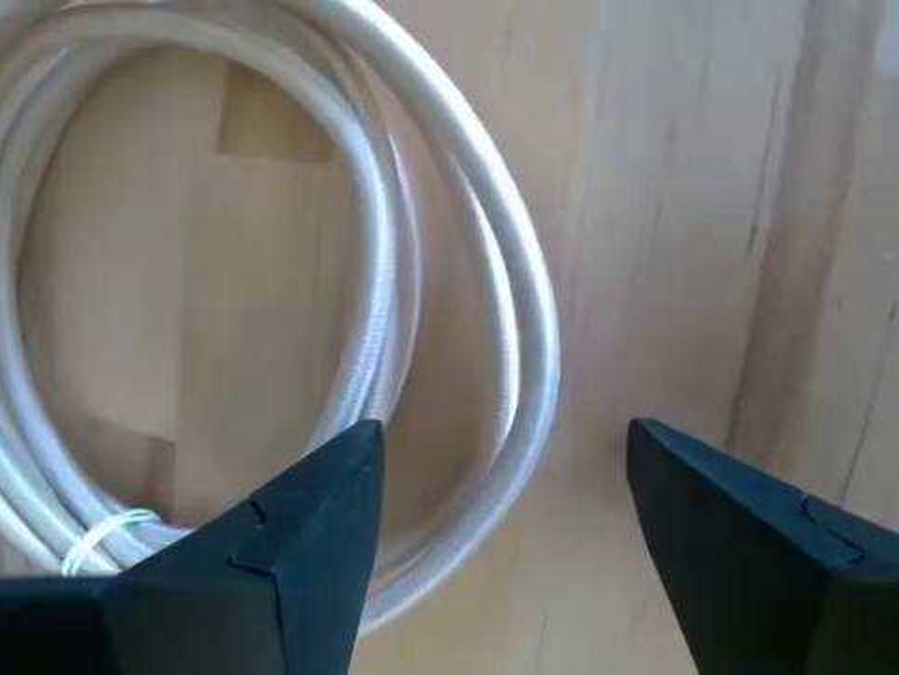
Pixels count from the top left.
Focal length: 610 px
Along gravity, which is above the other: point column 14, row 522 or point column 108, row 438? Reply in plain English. Point column 14, row 522 is higher.
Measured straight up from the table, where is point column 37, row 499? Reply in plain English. It's 17 millimeters up.
